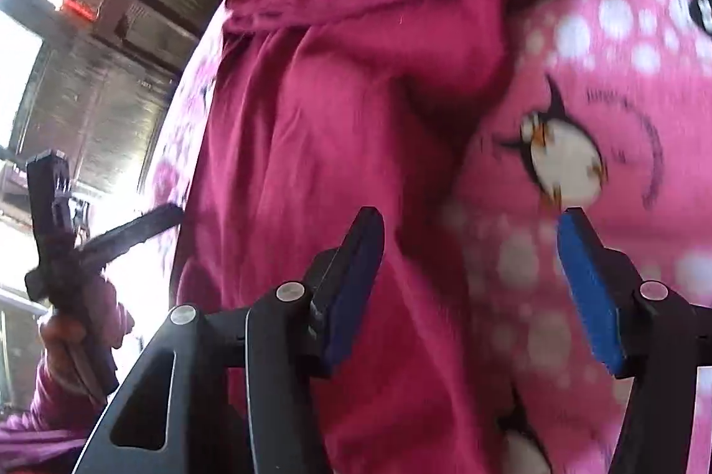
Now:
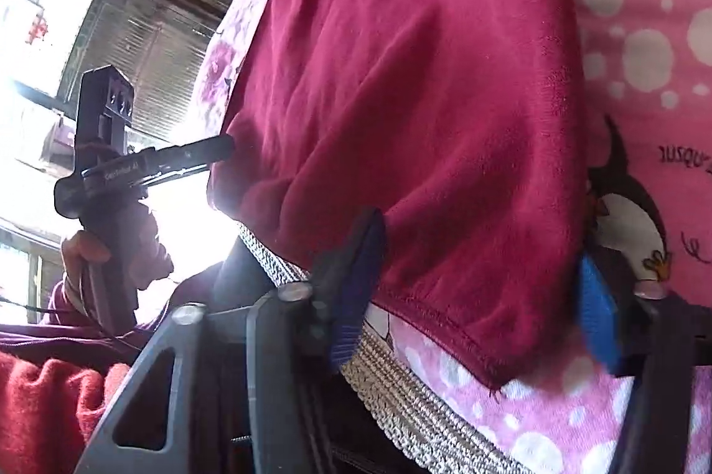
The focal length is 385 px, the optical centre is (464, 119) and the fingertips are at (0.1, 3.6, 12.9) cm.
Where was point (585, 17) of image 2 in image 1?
[497, 294]
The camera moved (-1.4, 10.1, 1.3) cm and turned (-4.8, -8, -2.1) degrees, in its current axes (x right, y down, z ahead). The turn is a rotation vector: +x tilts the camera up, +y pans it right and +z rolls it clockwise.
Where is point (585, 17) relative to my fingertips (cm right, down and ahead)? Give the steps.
In image 1: (497, 294)
Lens distortion: too large to triangulate
Depth ≈ 14.2 cm
Right of the camera ≈ 4.8 cm
Down from the camera ≈ -4.0 cm
From the fingertips = (right, down, depth) - fingertips = (4.8, -4.0, 14.2) - (0.1, 3.6, 12.9) = (4.7, -7.6, 1.3) cm
Is that point where the fingertips would close? no
